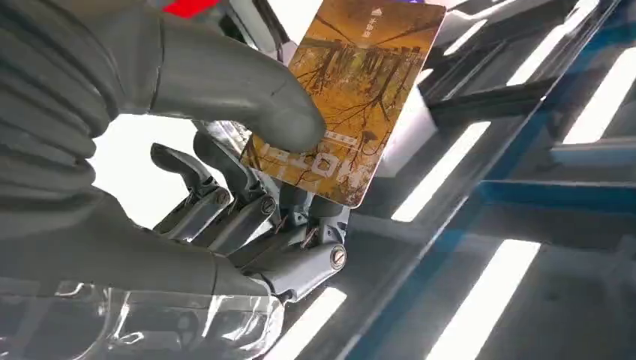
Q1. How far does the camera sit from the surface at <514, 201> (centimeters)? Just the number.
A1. 213

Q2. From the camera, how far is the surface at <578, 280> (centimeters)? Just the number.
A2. 161

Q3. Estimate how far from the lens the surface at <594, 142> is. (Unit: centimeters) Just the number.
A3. 194

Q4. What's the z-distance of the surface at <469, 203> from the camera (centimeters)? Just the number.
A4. 222

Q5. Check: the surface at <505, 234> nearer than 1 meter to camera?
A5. Nope

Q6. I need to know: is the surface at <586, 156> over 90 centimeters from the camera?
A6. Yep

